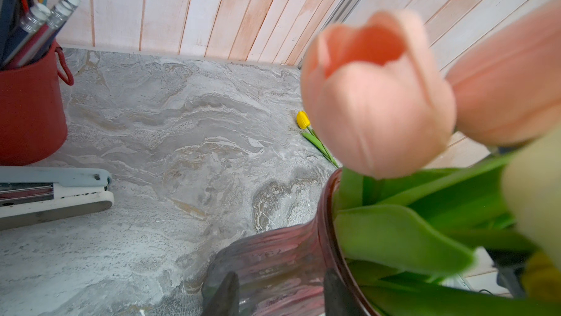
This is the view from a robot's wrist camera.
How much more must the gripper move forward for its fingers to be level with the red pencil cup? 13.0 centimeters
